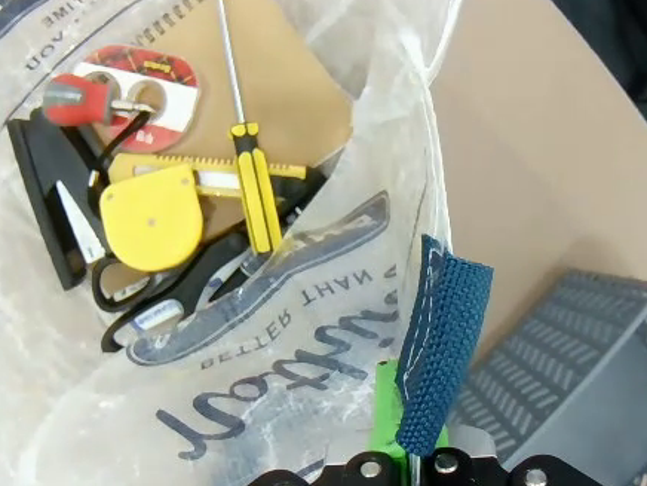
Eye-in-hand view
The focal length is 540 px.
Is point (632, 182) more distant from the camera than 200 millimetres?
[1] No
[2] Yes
2
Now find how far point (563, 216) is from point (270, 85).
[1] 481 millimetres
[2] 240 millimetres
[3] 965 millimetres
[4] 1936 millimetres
2
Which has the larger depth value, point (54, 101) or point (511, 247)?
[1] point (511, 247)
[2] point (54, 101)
1
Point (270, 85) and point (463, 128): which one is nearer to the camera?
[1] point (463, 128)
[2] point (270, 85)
2
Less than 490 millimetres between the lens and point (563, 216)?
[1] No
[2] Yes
2
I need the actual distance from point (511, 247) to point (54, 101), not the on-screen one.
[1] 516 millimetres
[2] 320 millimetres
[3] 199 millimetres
2
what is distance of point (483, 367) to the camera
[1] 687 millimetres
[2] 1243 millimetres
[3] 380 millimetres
3
